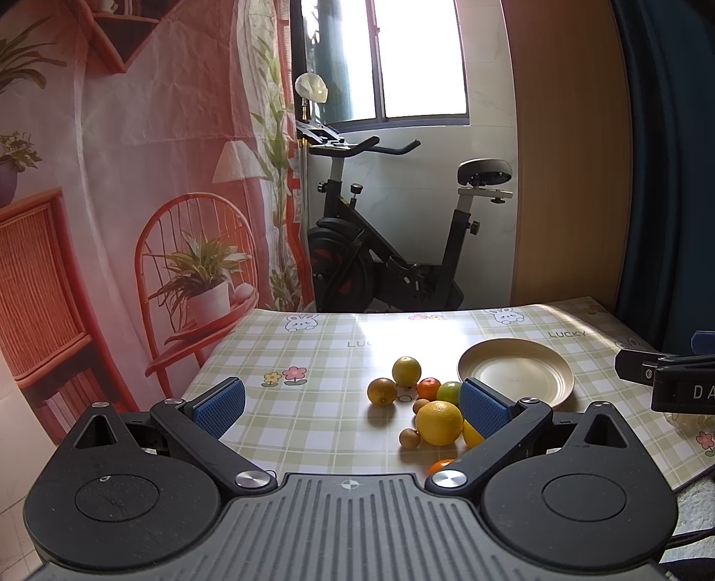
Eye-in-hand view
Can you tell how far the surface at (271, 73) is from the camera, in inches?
About 37.8in.
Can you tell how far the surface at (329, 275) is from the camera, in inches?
About 60.5in.
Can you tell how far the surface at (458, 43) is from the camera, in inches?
About 45.9in.
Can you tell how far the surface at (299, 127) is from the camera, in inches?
About 49.5in.
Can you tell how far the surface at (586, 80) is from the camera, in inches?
About 19.9in.
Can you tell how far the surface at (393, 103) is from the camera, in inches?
About 58.7in.
